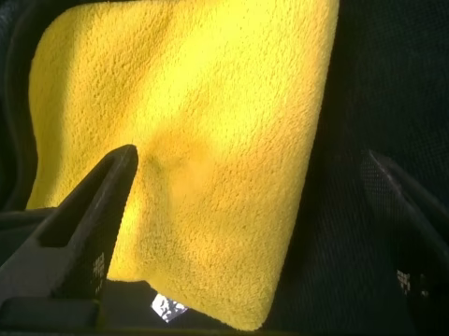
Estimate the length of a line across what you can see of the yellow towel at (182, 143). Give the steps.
True span ≈ 12.6 cm
Edge pixels: (31, 115), (307, 168)
Span in pixels = √((307 − 31)² + (168 − 115)²) = 281 px
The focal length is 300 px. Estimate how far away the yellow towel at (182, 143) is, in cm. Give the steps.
Depth = focal length × true span ÷ span in pixels = 300 × 12.6 ÷ 281 = 13.5 cm
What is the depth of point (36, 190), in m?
0.149
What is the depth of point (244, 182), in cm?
12.1
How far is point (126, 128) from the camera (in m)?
0.140
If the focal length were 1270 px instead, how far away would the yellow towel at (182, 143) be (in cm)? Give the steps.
Depth = focal length × true span ÷ span in pixels = 1270 × 12.6 ÷ 281 = 56.9 cm
